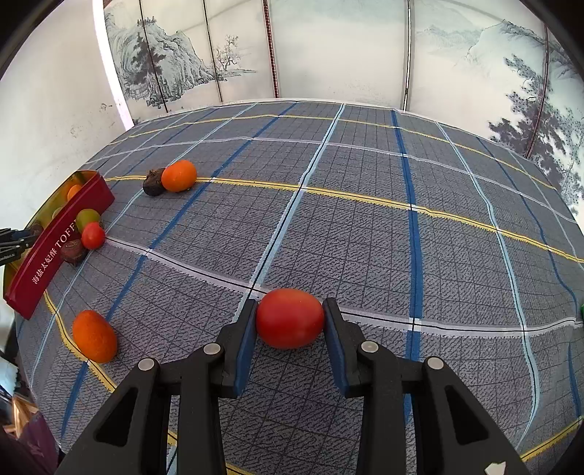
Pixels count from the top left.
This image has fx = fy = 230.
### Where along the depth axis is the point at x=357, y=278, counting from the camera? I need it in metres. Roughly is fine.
0.14

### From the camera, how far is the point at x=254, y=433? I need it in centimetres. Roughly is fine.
8

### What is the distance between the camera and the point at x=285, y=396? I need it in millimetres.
98

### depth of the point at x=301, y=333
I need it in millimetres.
95

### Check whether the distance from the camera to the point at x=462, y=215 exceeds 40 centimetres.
nope

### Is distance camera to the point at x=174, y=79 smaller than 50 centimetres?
nope

